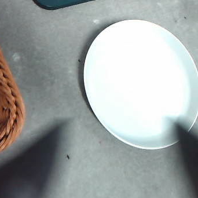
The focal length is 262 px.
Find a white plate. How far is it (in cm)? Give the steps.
Pixel: (141, 84)
Endpoints: (96, 36), (176, 120)
Size in pixels = sqrt((176 - 96)^2 + (120 - 36)^2) = 116 px
True size: about 16.9 cm
Distance = focal length * true size / size in pixels = 262 * 16.9 / 116 = 38.2 cm
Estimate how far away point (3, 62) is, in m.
0.26
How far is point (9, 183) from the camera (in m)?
0.07
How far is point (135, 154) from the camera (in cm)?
35.0
